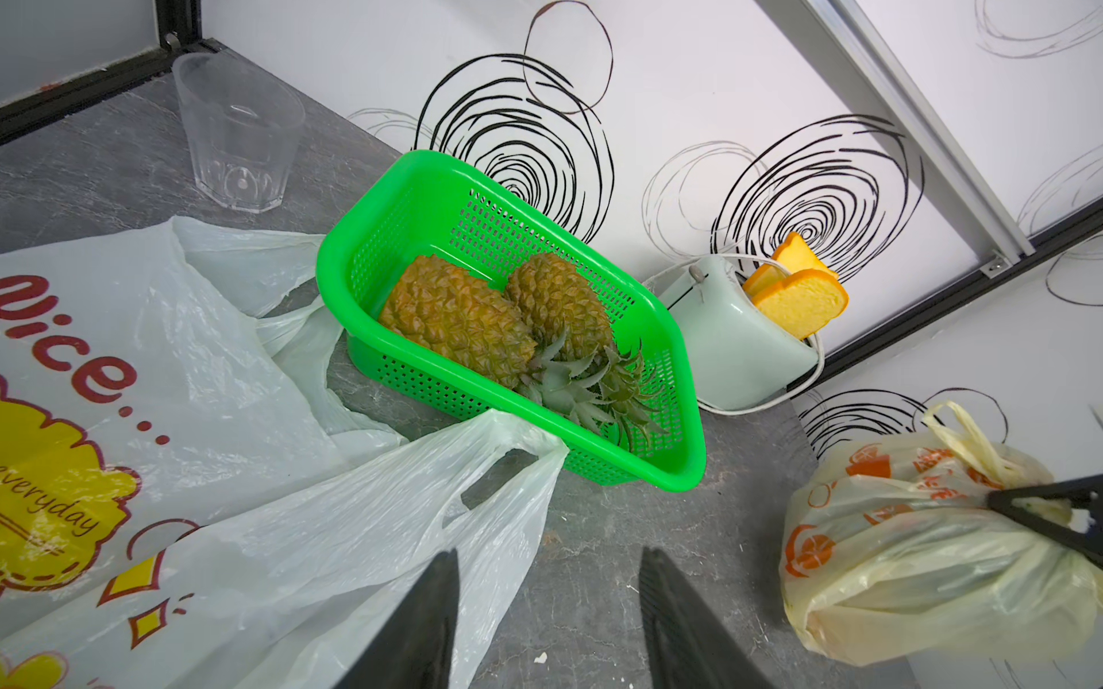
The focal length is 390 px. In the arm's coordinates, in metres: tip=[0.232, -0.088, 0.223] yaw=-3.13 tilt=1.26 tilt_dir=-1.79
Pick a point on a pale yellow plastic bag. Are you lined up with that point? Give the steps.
Pale yellow plastic bag: at (909, 570)
Where the gripper would land if lowered straight down: (354, 644)
Error right in the image ≈ 0.425 m
Error up in the image ≈ 0.060 m
Image right, in the arm's axes = (cos(yaw), sin(yaw)) = (cos(-3.13), sin(-3.13)) = (-1.000, -0.012)
Image up, in the arm's axes = (-sin(yaw), cos(yaw)) = (0.012, -1.000)
Move = error right × image right + error up × image up = 0.425 × (-1.000, -0.012) + 0.060 × (0.012, -1.000) = (-0.424, -0.065) m
New position = tip + move = (0.232, -0.088) + (-0.424, -0.065) = (-0.192, -0.153) m
Length of the move = √((-0.424)² + (-0.065)²) = 0.429 m
Lined up (within 0.02 m)? 0.429 ≥ 0.02, so no
